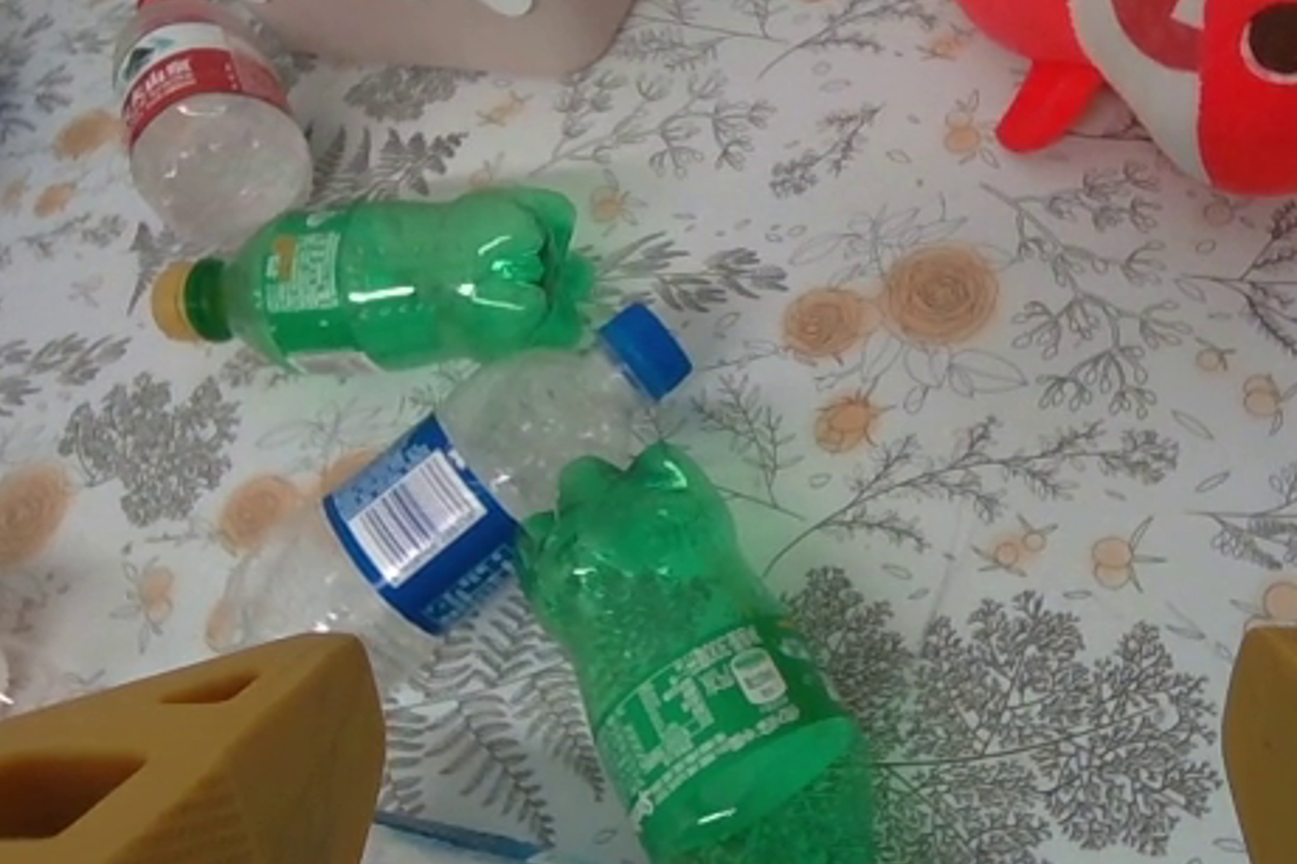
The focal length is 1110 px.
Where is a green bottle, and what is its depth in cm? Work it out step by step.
Location: (696, 690)
Edge pixels: (603, 763), (809, 660)
Size in pixels = √((809 - 603)² + (763 - 660)²) = 230 px
Real size ≈ 5.7 cm
Depth = focal length × real size / size in pixels = 1110 × 5.7 / 230 = 27.5 cm
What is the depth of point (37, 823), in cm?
7.2
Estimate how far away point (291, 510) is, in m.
0.395
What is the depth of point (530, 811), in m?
0.324
